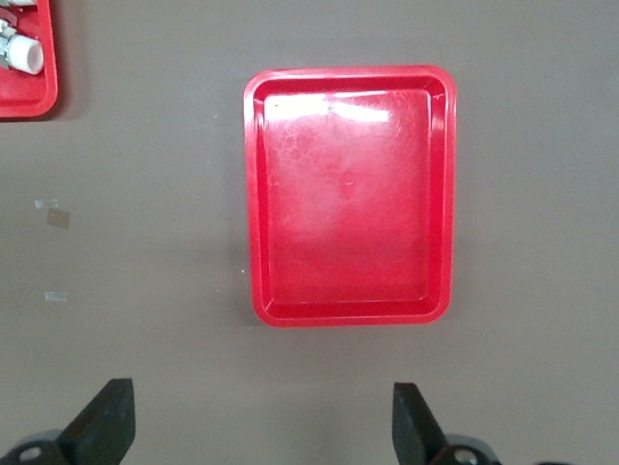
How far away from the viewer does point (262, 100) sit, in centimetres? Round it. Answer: about 56cm
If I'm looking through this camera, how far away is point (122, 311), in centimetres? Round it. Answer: about 61cm
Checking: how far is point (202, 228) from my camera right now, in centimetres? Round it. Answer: about 60cm
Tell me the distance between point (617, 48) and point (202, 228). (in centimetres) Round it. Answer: about 59cm
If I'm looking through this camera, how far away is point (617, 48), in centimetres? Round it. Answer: about 57cm
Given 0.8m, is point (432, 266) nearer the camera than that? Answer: yes
